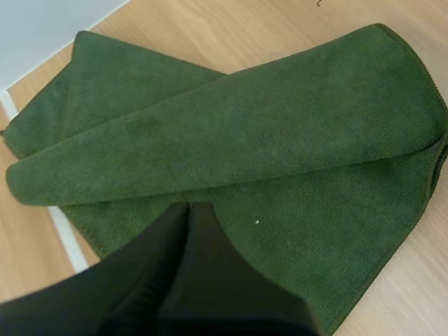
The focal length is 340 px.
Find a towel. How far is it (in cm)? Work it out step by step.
Location: (274, 125)
Opposite edges: (57, 75), (425, 207)
Apparent span = √((425 - 57)² + (207 - 75)²) = 391 px
Actual span ≈ 33.8 cm
Depth = focal length · actual span / apparent span = 340 · 33.8 / 391 = 29.4 cm
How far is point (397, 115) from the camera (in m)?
0.257
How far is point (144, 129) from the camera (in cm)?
27.9
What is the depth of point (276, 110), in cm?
27.3
